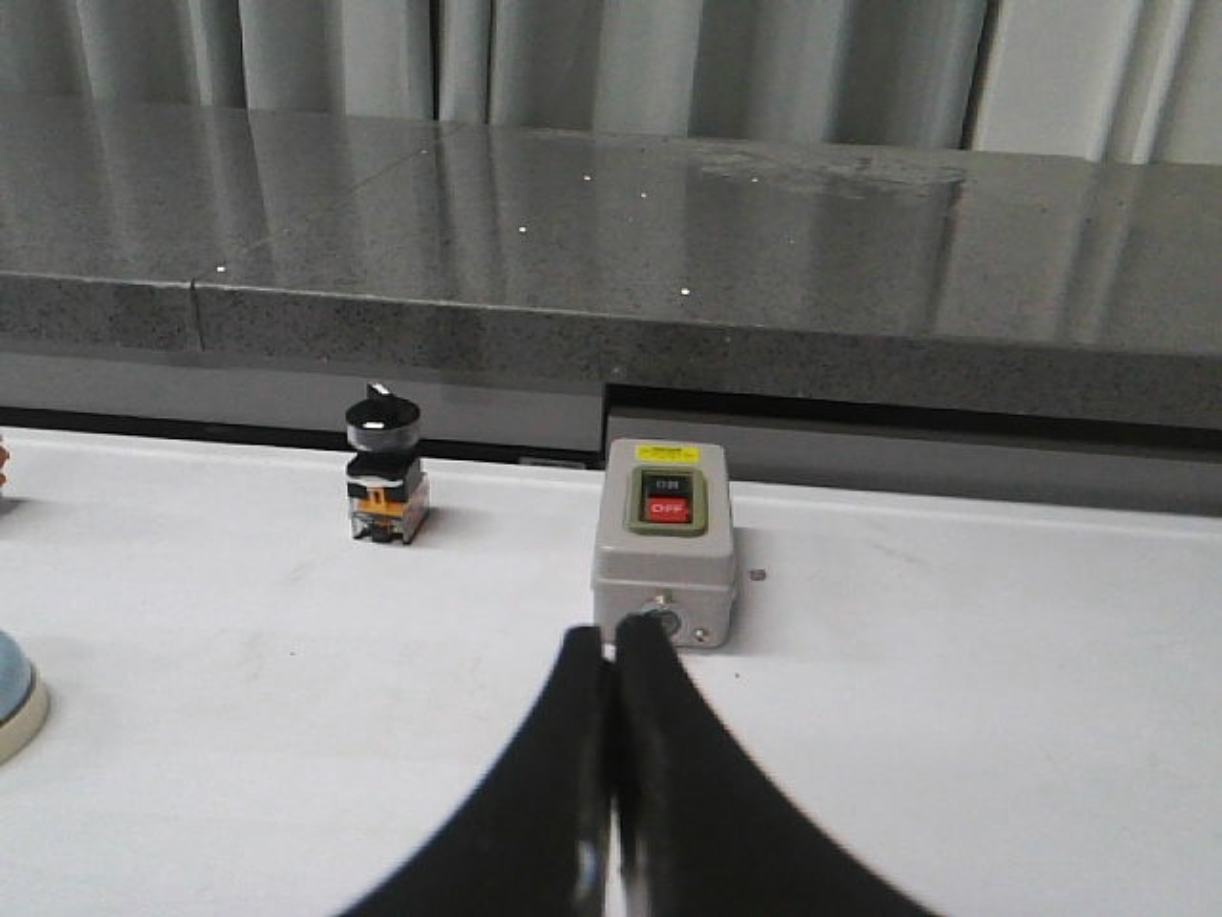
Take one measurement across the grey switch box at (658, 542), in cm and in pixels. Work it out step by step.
True size ~ 5.8 cm
Edge pixels: (597, 538), (738, 548)
Size in pixels = sqrt((738 - 597)**2 + (548 - 538)**2) = 141 px
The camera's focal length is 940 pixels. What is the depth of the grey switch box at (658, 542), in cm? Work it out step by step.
Depth = focal length * true size / size in pixels = 940 * 5.8 / 141 = 38.7 cm
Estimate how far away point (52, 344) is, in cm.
54.4
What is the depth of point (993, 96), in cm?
101.7
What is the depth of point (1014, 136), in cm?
103.1
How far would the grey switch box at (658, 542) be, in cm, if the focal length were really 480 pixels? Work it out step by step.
Depth = focal length * true size / size in pixels = 480 * 5.8 / 141 = 19.7 cm
